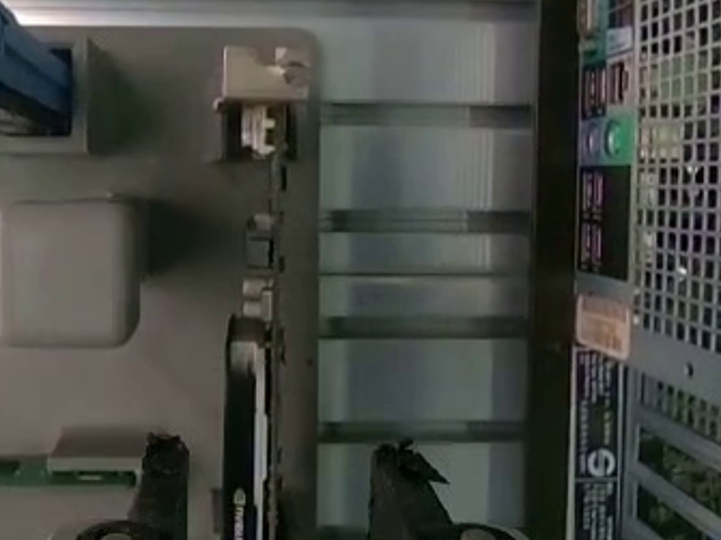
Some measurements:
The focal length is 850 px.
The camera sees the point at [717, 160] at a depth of 0.235 metres.
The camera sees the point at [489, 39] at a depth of 0.320 metres.
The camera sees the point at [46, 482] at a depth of 0.280 metres.
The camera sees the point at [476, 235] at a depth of 0.326 metres.
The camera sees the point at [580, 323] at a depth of 0.312 metres.
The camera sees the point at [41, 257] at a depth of 0.161 metres.
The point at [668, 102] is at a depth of 0.254 metres.
